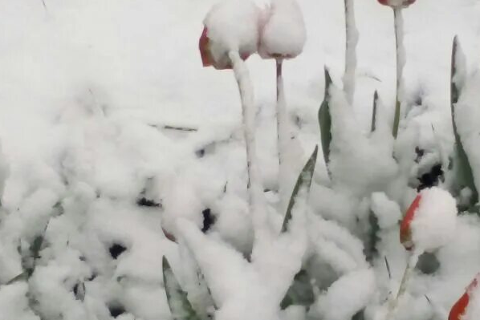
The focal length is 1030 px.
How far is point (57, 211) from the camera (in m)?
0.981
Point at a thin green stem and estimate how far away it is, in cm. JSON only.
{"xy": [399, 69], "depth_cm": 87.8}
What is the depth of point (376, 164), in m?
0.892
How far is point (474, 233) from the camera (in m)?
0.869
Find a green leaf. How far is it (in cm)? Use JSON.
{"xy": [458, 146], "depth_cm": 89.2}
